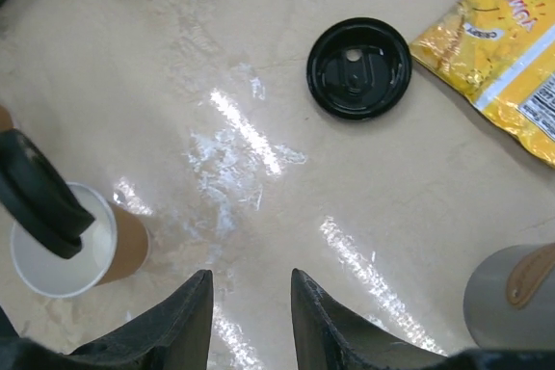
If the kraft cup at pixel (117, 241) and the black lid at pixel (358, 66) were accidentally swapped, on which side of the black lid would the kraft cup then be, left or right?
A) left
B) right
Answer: B) right
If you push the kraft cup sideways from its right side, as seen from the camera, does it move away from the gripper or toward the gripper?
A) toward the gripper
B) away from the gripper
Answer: B) away from the gripper
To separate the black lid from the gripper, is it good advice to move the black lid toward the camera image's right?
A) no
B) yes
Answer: B) yes
